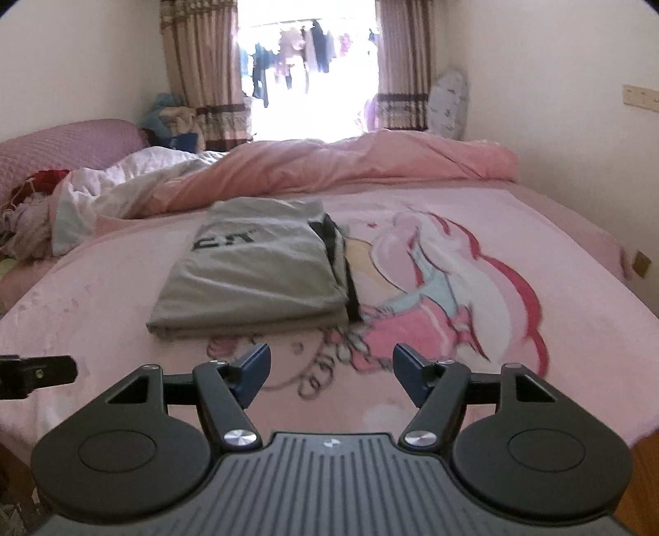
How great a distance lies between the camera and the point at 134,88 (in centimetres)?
189.3

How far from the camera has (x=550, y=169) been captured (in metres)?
1.260

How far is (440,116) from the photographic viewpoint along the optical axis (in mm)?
2165

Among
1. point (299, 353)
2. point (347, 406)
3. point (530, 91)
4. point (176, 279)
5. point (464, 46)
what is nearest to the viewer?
point (347, 406)

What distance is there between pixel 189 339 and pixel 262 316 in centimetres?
9.6

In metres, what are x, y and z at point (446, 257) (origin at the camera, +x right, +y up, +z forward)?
(0.192, 0.032, 0.488)

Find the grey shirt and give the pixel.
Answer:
(260, 268)

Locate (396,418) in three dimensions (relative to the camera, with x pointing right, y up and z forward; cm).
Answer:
(5.4, -11.6, 23.2)

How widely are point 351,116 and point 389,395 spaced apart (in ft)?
9.980

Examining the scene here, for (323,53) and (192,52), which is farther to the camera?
(323,53)

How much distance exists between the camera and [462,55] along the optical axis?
184.8 centimetres

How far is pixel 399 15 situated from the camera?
1.869 m

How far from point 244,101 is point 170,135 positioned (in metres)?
0.697

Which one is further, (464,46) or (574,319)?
(464,46)

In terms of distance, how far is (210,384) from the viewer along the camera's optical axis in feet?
0.257

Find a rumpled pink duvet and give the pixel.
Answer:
[350, 165]

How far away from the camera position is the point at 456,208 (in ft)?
2.267

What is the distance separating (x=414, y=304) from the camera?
1.222 ft

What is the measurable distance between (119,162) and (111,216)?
818 millimetres
